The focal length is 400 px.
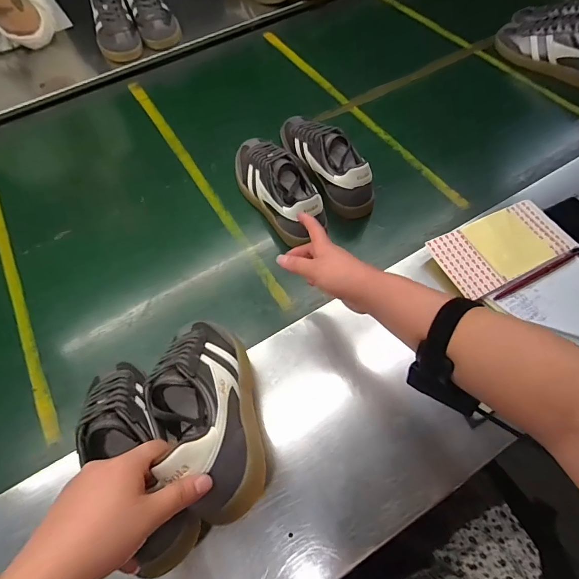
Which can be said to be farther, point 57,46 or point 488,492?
point 57,46

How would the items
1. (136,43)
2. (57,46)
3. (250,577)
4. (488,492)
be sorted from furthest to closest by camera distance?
1. (57,46)
2. (136,43)
3. (488,492)
4. (250,577)

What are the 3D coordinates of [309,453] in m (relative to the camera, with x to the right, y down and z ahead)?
(0.022, 0.186, 0.449)

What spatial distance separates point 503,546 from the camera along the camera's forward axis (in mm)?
456

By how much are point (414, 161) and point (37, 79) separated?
96.2 centimetres

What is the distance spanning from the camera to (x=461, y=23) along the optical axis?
1237mm

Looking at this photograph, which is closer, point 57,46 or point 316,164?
point 316,164

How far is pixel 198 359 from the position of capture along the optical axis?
0.419 meters

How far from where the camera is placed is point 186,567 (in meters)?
0.401

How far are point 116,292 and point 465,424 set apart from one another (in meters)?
0.557

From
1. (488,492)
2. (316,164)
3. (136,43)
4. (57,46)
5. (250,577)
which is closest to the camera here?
(250,577)

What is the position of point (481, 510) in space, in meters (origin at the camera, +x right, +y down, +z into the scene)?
(0.238, 0.273, 0.484)

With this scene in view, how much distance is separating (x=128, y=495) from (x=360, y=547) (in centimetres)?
26.7

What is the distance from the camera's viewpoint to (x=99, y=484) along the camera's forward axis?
10.31 inches

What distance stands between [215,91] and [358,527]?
95.8 centimetres

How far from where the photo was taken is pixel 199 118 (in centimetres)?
99.5

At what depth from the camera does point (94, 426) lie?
1.208 ft

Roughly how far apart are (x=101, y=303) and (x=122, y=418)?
0.329 m

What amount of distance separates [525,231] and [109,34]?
94.9cm

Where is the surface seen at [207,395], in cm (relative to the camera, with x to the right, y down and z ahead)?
(-7.5, 9.8, 36.6)

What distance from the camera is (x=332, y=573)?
40.1 cm

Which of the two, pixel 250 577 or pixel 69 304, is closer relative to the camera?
pixel 250 577

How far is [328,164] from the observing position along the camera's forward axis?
638 mm
